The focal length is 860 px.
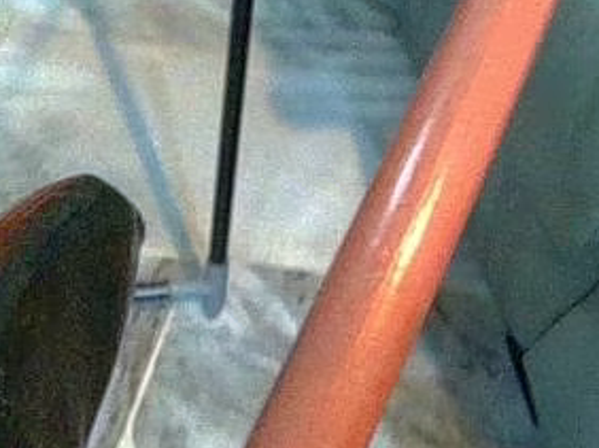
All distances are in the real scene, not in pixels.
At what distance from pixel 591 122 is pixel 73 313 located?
0.618 metres

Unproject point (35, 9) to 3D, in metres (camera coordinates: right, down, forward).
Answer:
(-0.317, -0.259, 1.032)

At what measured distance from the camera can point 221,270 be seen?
0.869 metres

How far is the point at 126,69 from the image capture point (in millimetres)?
1013

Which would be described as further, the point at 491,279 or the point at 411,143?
the point at 491,279

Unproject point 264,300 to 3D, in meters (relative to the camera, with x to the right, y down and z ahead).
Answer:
(-0.035, 0.079, 0.895)

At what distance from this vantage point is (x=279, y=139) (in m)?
1.007

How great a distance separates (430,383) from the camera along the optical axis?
889 mm

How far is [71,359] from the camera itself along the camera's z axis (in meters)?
0.082

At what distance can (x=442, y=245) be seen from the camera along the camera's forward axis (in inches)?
4.66

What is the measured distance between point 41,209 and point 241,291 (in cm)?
81.0

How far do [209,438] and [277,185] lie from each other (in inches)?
11.84

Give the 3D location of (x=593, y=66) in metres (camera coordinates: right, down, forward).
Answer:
(0.228, -0.121, 0.644)

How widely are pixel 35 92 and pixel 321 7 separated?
396 millimetres

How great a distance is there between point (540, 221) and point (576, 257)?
4.8 centimetres

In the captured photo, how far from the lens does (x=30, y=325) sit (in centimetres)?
7.4

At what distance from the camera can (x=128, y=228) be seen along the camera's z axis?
10.0 cm

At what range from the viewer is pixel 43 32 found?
1015 mm

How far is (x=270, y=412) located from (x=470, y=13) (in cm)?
6.8
